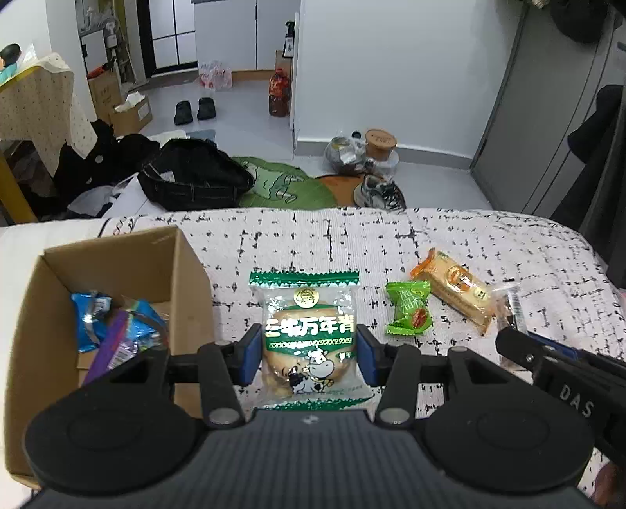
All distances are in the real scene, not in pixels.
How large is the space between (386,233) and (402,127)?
1.104 metres

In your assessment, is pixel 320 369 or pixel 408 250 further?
pixel 408 250

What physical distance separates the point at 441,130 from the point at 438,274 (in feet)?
4.013

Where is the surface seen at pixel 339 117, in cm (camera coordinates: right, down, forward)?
(13.6, -63.7, 117.8)

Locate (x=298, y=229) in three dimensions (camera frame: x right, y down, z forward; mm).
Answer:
(-12, -35, 332)

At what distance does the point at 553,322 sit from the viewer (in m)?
0.245

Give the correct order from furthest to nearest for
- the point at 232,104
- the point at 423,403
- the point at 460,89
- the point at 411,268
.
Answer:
the point at 232,104 → the point at 460,89 → the point at 411,268 → the point at 423,403

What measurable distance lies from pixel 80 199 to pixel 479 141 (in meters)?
1.869

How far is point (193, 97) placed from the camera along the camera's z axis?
175.6 cm

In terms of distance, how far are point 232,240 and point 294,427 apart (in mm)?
286

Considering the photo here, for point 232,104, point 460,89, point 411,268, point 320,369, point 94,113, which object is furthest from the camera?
point 232,104

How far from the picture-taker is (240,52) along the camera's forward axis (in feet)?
5.908

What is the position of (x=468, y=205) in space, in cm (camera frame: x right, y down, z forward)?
(72.3, -25.0, 116.0)

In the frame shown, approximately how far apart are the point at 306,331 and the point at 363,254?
194 millimetres

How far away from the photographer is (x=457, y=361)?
0.083 meters

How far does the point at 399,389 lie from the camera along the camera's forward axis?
0.070 meters

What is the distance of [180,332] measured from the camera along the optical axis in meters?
0.161

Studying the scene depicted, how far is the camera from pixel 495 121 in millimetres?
1058

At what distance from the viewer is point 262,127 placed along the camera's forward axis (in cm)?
143.9

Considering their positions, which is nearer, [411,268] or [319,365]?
[319,365]

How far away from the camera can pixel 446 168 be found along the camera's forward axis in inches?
52.06

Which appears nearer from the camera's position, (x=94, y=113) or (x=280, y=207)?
(x=280, y=207)

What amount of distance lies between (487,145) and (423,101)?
1.347 ft
